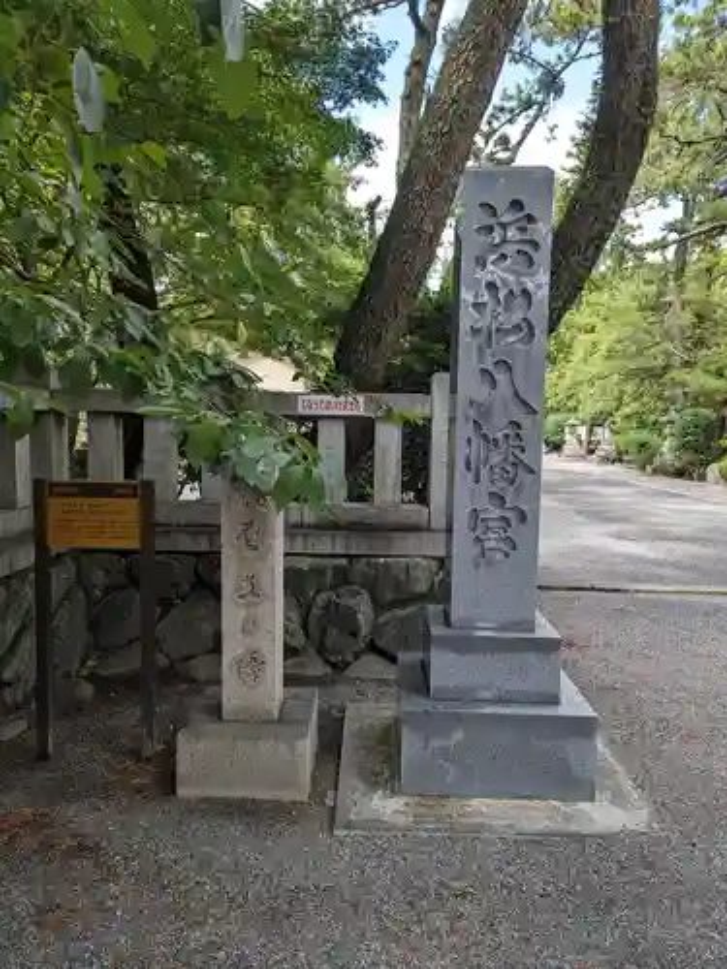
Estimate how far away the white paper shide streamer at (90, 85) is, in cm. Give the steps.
Edge pixels: (82, 48), (93, 133)
True size ≈ 10.7 cm
Size in pixels = √((93 − 82)² + (133 − 48)²) = 86 px
Focal length ≈ 770 px
Distance from the camera = focal length × true size / size in pixels = 770 × 10.7 / 86 = 95.8 cm
